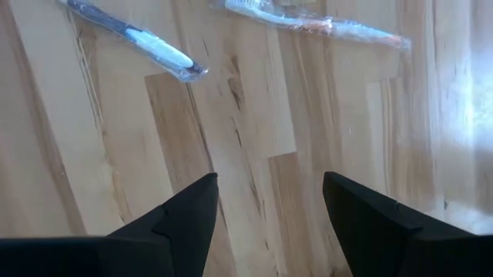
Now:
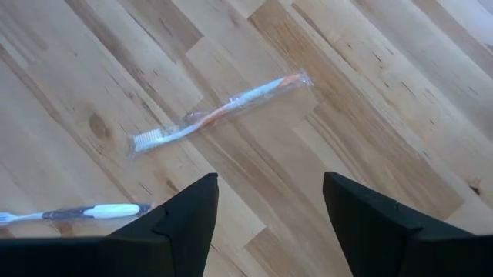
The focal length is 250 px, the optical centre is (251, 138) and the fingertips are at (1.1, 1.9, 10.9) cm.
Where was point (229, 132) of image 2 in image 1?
[316, 48]
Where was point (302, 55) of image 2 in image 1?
[412, 25]
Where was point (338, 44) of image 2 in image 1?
[439, 37]
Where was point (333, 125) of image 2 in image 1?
[395, 100]
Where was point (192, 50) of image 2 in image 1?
out of view
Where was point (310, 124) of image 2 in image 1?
[380, 88]
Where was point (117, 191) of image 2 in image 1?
[173, 31]
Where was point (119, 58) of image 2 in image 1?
out of view
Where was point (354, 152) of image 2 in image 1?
[395, 131]
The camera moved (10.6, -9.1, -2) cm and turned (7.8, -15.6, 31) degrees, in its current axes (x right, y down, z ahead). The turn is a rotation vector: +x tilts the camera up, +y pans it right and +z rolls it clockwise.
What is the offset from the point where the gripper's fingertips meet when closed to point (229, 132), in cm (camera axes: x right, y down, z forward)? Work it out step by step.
Same point in image 1: (316, 48)
Lens distortion: small
Without the rotation = (316, 48) rotated by (-7.8, 15.6, -31) degrees = (336, 38)
Disparity in x = 336 - 229 = 107 px
Pixels from centre = 336 - 251 = 85 px
Depth = (focal length × move right - pixels from centre × move ahead) / disparity = (250 × 10.6 - 85 × (-2)) / 107 = (2650 - (-170)) / 107 = 2820 / 107 = 26.4 cm
Right of the camera = (x - centre x) × depth / focal length = (229 - 251) × 26.4 / 250 = -2.3 cm
Down from the camera = (y - centre y) × depth / focal length = (132 - 138) × 26.4 / 250 = -0.6 cm
Offset = (right, down, depth) - fingertips = (-2.3, -0.6, 26.4) - (1.1, 1.9, 10.9) = (-3.4, -2.5, 15.5) cm
If I closed now, would that point be between the fingertips? no
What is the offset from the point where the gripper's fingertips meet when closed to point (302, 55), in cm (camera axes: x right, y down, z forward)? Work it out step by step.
Same point in image 1: (412, 25)
Lens distortion: small
Without the rotation = (412, 25) rotated by (-7.8, 15.6, -31) degrees = (417, -46)
Disparity in x = 417 - 302 = 115 px
Pixels from centre = 417 - 251 = 166 px
Depth = (focal length × move right - pixels from centre × move ahead) / disparity = (250 × 10.6 - 166 × (-2)) / 115 = (2650 - (-332)) / 115 = 2982 / 115 = 25.9 cm
Right of the camera = (x - centre x) × depth / focal length = (302 - 251) × 25.9 / 250 = 5.3 cm
Down from the camera = (y - centre y) × depth / focal length = (55 - 138) × 25.9 / 250 = -8.6 cm
Offset = (right, down, depth) - fingertips = (5.3, -8.6, 25.9) - (1.1, 1.9, 10.9) = (4.2, -10.5, 15.0) cm
If I closed now, would that point be between the fingertips? no
